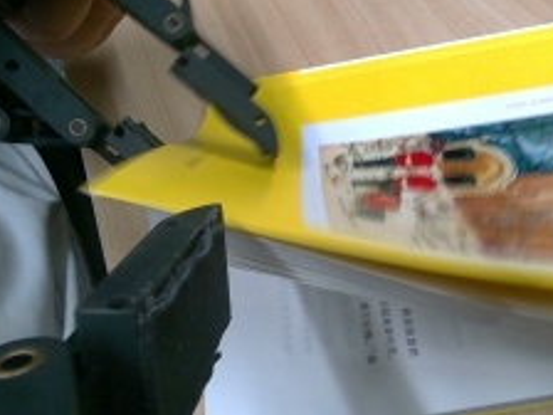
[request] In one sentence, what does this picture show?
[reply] Black robotic gripper fingers are at an open book on a wooden surface, with a cover or page being lifted to reveal printed text underneath.
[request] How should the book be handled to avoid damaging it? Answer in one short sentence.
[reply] Turn its pages gently so they don't crease or tear.
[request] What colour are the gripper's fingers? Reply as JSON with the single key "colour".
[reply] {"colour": "black"}
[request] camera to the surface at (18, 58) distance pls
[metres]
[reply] 0.164 m
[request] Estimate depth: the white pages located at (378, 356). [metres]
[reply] 0.172 m
